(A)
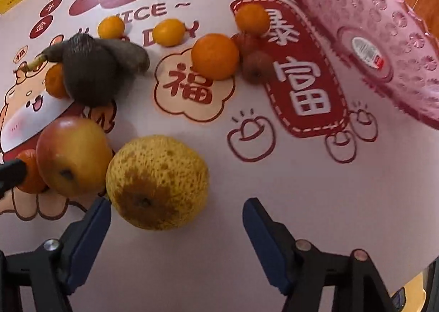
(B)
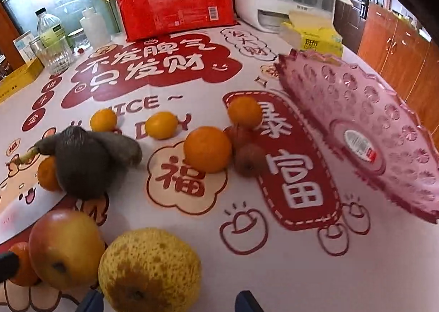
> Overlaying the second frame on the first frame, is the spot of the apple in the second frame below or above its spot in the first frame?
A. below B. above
A.
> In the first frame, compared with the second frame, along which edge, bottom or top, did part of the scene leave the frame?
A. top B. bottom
A.
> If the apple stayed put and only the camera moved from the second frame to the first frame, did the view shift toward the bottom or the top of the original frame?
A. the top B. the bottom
B.
